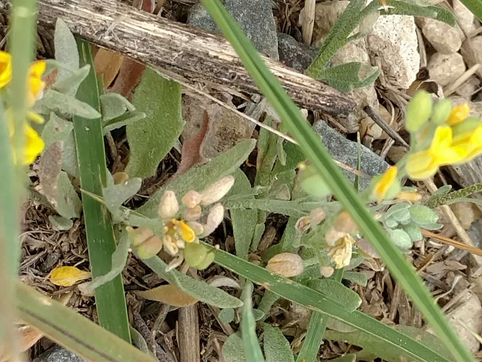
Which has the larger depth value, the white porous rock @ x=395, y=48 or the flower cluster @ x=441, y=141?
My answer is the white porous rock.
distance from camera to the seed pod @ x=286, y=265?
Roughly 5.4 inches from the viewpoint.
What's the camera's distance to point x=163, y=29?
Somewhere near 5.4 inches.
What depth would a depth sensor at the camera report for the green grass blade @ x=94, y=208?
The green grass blade @ x=94, y=208 sits about 5.3 inches away.
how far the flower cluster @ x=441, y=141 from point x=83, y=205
My estimate is 2.2 inches.
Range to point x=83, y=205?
Looks like 5.3 inches.
